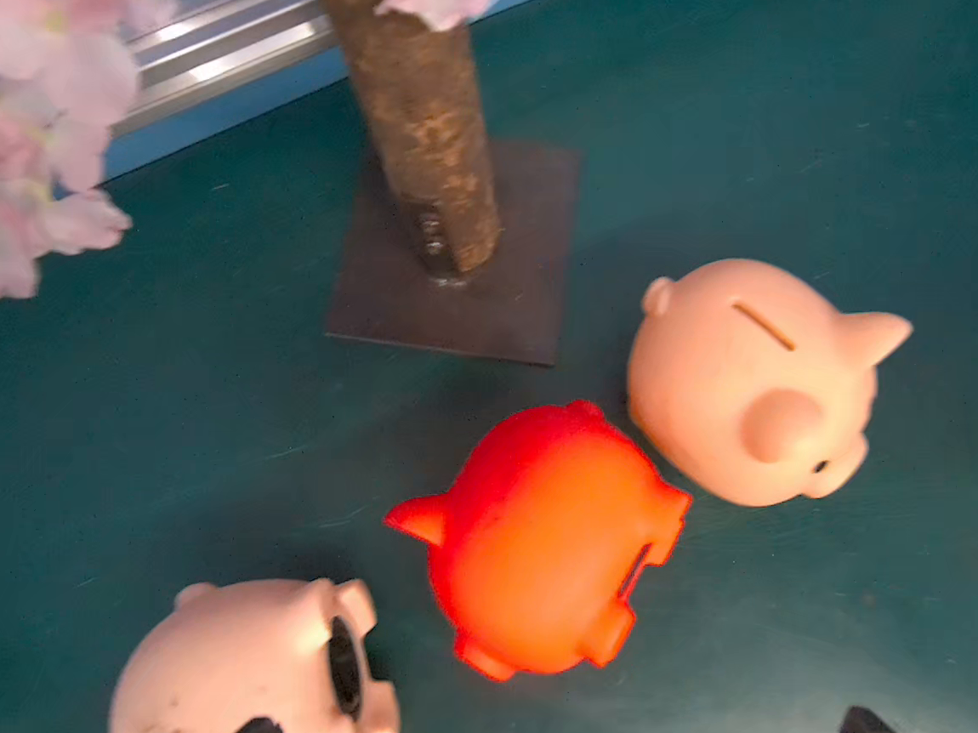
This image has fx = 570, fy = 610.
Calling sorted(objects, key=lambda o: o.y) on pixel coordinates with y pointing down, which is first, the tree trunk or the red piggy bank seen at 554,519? The tree trunk.
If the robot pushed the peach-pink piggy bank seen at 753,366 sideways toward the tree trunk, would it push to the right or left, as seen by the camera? Left.
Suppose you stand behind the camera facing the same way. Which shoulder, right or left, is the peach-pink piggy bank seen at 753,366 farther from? Left.
